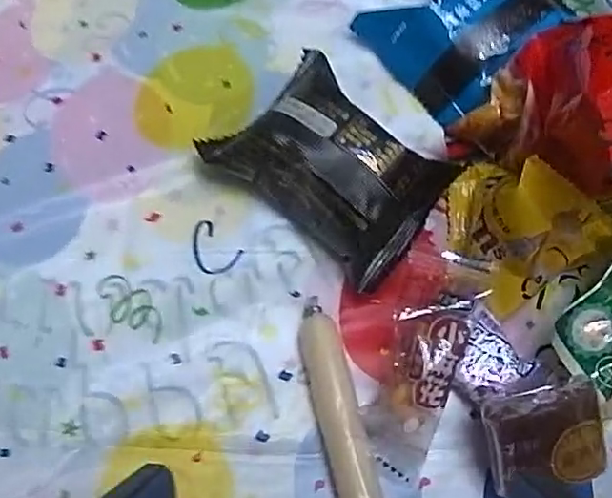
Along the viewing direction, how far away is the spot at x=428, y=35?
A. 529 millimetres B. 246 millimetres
B. 246 millimetres

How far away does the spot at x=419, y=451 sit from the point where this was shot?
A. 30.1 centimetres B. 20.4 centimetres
B. 20.4 centimetres

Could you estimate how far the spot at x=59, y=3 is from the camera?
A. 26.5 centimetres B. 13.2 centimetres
A. 26.5 centimetres

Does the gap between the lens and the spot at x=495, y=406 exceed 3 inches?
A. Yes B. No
A. Yes

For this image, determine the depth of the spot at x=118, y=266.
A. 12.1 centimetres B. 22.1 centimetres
B. 22.1 centimetres

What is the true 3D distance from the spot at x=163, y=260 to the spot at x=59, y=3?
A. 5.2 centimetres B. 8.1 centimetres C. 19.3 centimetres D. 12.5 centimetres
D. 12.5 centimetres

